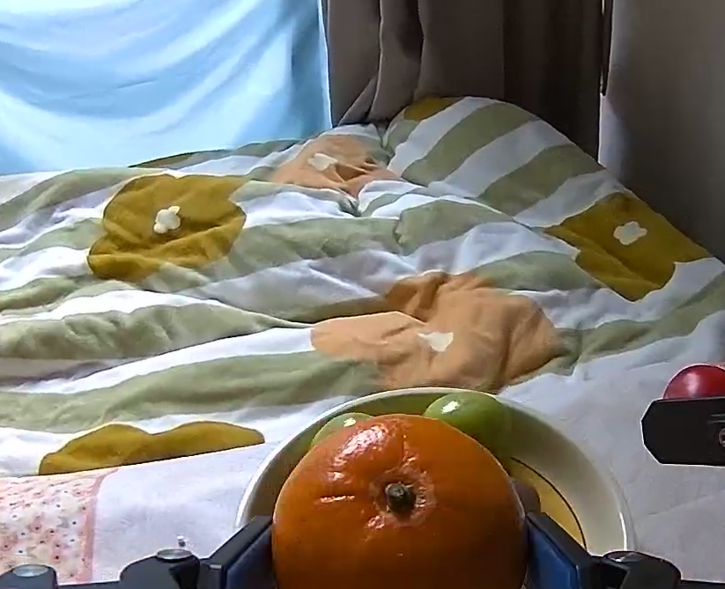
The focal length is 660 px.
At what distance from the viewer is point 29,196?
3.585 ft

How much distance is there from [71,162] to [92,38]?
0.30 metres

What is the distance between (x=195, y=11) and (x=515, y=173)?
32.26 inches

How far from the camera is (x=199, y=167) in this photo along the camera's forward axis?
4.008 feet

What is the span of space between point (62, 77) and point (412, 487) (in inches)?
59.84

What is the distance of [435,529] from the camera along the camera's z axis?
4.61 inches

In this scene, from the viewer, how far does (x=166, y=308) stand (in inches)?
32.88

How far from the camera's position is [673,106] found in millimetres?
1175

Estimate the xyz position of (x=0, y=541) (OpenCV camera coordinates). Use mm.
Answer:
(-227, 144, 341)

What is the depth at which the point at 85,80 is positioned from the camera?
1371mm

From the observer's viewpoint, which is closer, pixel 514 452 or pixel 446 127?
pixel 514 452

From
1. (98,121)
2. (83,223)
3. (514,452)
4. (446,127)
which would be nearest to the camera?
(514,452)

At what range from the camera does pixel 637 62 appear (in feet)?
4.13

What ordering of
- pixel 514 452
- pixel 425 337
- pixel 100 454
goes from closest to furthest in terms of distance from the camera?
pixel 514 452
pixel 100 454
pixel 425 337

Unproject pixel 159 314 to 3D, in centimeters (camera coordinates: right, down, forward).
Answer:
(-26.5, 2.2, 82.8)

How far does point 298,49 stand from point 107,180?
598 millimetres

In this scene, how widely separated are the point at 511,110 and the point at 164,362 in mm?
762

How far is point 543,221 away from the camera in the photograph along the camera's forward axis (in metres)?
1.03

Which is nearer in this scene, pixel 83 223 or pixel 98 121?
pixel 83 223

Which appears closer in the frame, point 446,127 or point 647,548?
point 647,548

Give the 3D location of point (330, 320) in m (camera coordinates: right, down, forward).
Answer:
(-0.039, 0.031, 0.799)

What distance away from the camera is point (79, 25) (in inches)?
51.50

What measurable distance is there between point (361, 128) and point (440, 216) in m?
0.48
